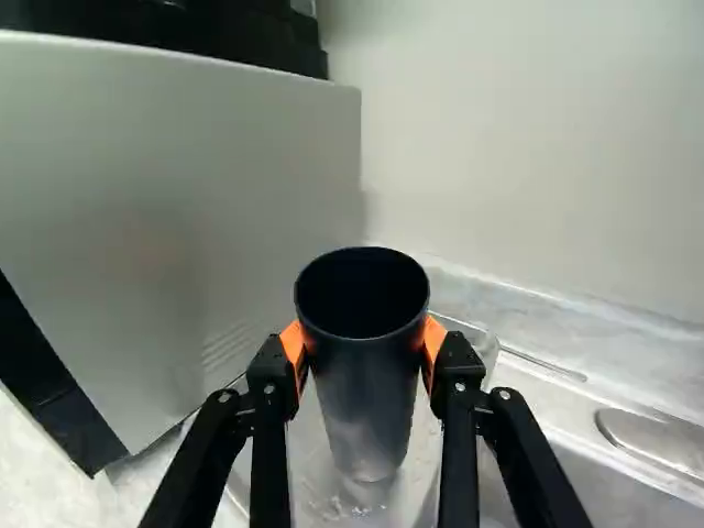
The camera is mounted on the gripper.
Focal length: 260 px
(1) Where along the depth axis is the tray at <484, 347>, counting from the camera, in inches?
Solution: about 14.2 in
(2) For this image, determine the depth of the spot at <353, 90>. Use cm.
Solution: about 31.9 cm
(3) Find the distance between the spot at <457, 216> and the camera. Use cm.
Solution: about 39.2 cm
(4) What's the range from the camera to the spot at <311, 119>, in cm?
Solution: about 27.6 cm
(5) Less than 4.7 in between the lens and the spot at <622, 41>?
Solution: nope
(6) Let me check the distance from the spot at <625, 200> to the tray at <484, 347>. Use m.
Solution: about 0.233 m
